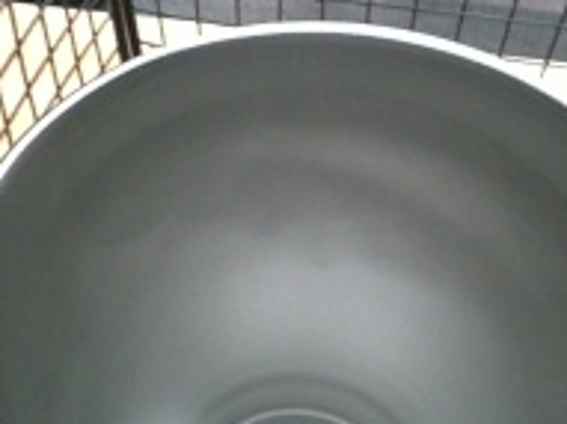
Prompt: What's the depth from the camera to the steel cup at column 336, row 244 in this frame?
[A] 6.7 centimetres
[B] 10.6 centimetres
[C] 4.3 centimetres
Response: B

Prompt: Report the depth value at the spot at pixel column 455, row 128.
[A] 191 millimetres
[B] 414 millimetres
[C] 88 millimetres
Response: C

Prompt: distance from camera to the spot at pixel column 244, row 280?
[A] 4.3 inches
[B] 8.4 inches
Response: A

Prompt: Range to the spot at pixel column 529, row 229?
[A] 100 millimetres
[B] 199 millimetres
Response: A

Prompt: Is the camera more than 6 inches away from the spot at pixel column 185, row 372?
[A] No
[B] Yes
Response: A

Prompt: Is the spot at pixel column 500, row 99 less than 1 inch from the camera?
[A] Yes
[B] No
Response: B

